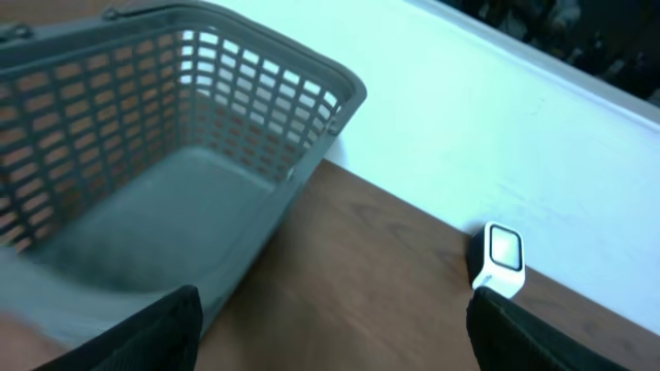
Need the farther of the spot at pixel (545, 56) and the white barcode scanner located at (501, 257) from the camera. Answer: That's the white barcode scanner located at (501, 257).
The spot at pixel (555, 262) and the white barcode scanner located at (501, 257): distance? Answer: Approximately 19.3 centimetres.
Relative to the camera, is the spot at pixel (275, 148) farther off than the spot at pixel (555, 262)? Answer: no
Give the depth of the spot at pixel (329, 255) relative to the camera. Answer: Roughly 59.2 centimetres.
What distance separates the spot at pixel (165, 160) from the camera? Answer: 56.5 centimetres.
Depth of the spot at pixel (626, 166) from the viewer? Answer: It's 57.1 centimetres away.
